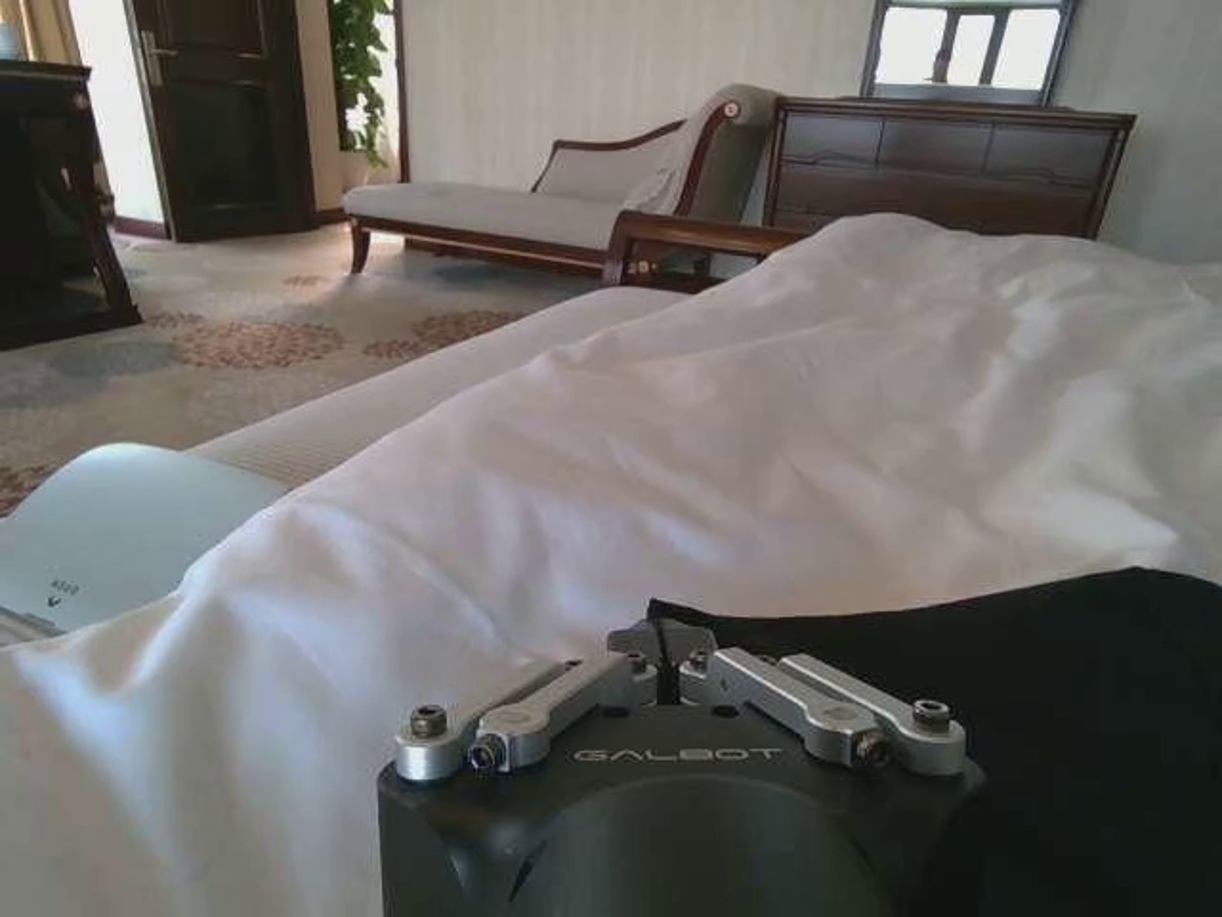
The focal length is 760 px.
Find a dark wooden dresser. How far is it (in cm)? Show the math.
Location: (995, 170)
Edge pixels: (769, 164), (1115, 173)
Span in pixels = √((1115 − 769)² + (173 − 164)²) = 346 px
Actual span ≈ 109.6 cm
Depth = focal length × actual span ÷ span in pixels = 760 × 109.6 ÷ 346 = 240.7 cm
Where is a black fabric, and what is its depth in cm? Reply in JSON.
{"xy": [1079, 682], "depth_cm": 22.7}
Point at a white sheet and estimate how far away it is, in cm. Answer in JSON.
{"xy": [913, 411], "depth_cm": 47.8}
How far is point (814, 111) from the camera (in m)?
2.631
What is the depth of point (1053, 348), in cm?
60.6
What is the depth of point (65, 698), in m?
0.177
